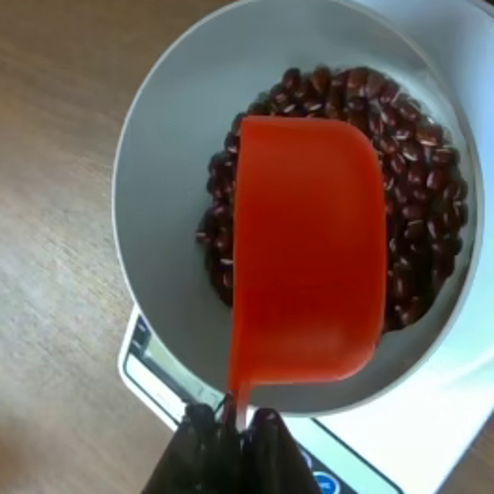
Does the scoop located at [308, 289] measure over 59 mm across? No
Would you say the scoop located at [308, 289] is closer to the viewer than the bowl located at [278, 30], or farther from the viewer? closer
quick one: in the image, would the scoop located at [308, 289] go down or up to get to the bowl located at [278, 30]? up
